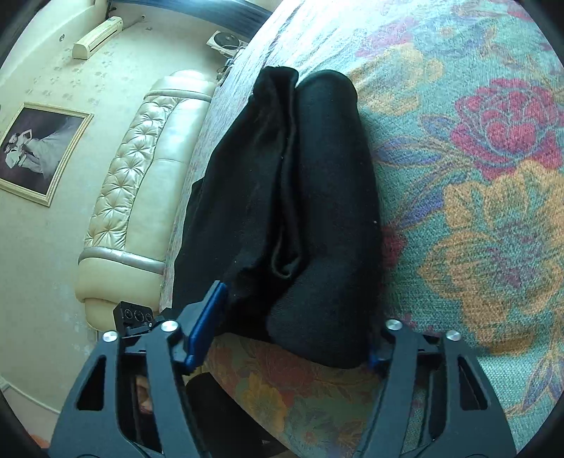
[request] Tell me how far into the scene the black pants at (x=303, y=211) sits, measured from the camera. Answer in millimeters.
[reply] 123 mm
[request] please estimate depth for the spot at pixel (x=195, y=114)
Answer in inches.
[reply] 53 in
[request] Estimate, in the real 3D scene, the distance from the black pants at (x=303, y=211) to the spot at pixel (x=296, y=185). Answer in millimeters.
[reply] 18 mm
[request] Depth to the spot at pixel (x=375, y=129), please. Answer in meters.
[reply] 0.13 m
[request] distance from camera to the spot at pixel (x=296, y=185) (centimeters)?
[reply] 13 cm
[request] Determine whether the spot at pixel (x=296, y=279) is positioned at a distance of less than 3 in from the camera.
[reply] no
